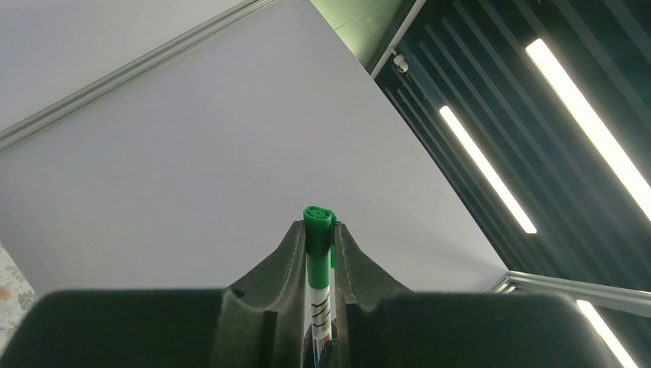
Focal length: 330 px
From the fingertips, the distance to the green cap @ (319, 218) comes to 1.2 centimetres.
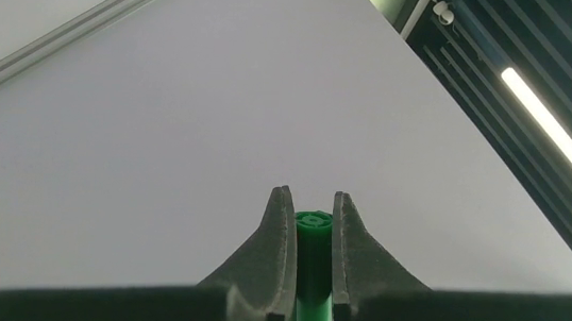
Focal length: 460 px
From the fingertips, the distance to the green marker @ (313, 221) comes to 3.2 centimetres.
